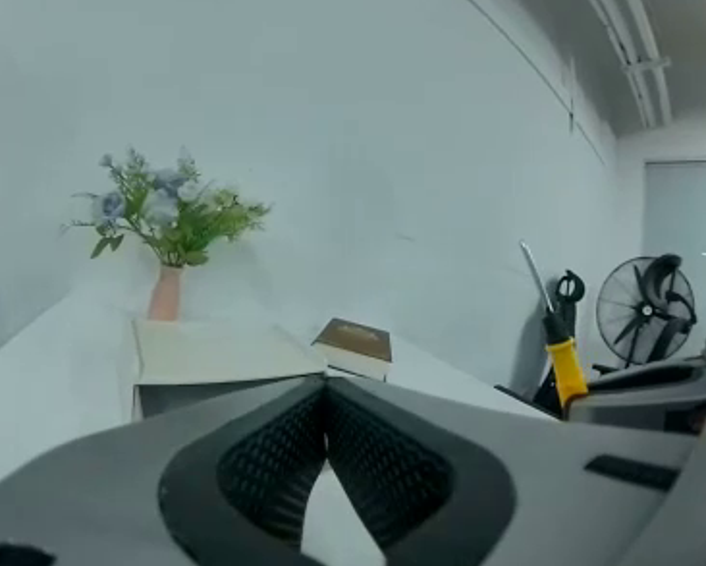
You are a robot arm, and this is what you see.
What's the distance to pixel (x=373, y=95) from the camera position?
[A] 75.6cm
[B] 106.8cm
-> A
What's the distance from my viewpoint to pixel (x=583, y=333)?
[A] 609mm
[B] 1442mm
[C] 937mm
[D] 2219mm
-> D
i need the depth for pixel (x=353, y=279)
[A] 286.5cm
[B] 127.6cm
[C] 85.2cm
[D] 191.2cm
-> C
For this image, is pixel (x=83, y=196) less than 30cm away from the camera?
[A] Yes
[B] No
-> B
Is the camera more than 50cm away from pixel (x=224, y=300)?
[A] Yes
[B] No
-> A
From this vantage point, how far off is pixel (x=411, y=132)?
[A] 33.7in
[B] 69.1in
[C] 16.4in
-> A
